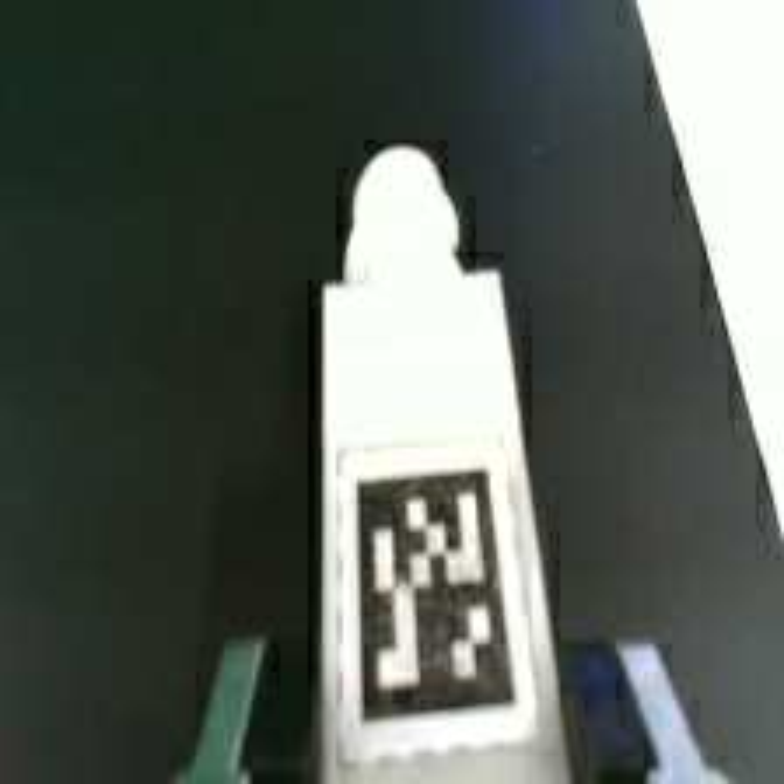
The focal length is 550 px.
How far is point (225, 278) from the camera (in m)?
0.132
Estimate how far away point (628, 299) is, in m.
0.138
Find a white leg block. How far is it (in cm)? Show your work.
Location: (421, 421)
Endpoints: (323, 465), (526, 465)
Size in pixels = 526 - 323 = 203 px
Real size ~ 3.0 cm
Depth = focal length * real size / size in pixels = 550 * 3.0 / 203 = 8.1 cm
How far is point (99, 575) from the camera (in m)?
0.105
